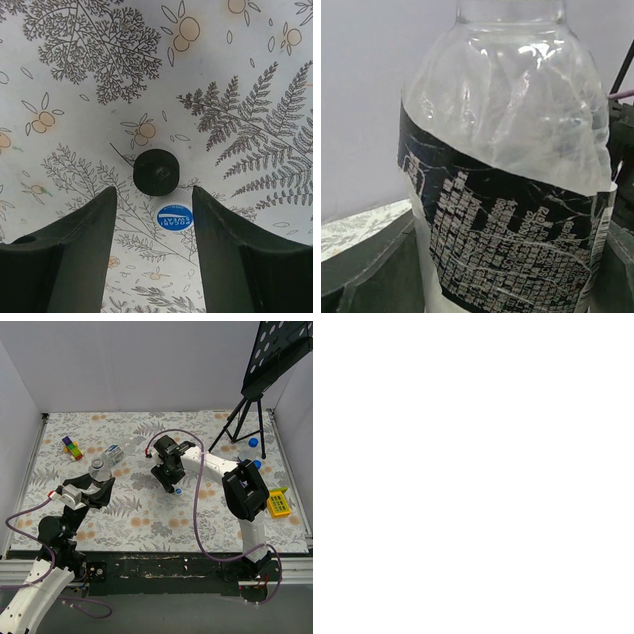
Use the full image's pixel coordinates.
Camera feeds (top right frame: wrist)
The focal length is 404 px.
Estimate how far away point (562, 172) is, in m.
0.088
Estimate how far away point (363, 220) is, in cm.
69.3
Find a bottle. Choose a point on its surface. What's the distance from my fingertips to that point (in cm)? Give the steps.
Where the fingertips would meet: pixel (508, 214), depth: about 14.9 cm
Bottle: pixel (505, 121), depth: about 8.5 cm
Forward = object depth - fingertip depth = 8.5 - 14.9 = -6.4 cm
Right of the fingertips: about 0.0 cm
Down from the fingertips: about -2.7 cm
Straight-line distance = sqrt(forward^2 + right^2 + down^2) = sqrt((-6.4)^2 + 0.0^2 + (-2.7)^2) = 6.9 cm
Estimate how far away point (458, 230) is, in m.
0.094
